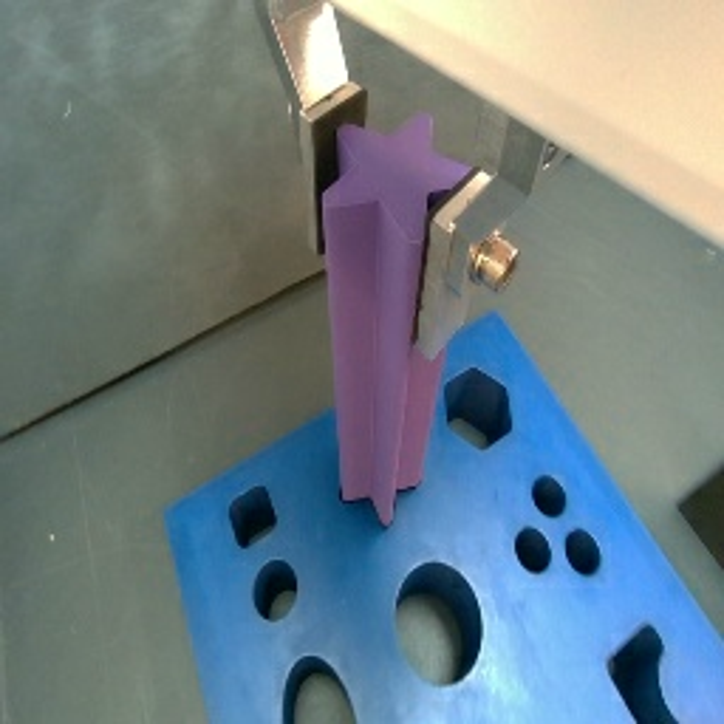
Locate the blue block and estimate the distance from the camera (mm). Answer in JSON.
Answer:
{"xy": [521, 632], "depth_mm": 212}

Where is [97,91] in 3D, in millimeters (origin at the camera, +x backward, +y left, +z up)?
(-298, 174, 140)

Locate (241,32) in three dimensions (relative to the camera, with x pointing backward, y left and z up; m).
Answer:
(-0.324, 0.082, 0.184)

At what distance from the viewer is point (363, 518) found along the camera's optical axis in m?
0.237

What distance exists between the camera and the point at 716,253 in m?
0.388

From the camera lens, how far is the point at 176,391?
1.087 ft

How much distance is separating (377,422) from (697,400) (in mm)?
283

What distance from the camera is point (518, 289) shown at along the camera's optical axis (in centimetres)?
37.2

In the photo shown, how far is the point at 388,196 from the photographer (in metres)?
0.125

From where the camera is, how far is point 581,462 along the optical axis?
24.9 centimetres

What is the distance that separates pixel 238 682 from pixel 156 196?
253 mm

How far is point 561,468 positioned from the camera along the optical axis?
248mm

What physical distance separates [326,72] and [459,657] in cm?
22.8

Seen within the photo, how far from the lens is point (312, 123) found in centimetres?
13.1

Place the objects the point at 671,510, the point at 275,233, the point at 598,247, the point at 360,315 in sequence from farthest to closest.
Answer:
the point at 598,247 > the point at 275,233 > the point at 671,510 > the point at 360,315

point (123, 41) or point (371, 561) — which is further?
point (123, 41)

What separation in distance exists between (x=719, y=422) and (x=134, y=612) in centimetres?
40.7

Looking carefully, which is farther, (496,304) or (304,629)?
(496,304)
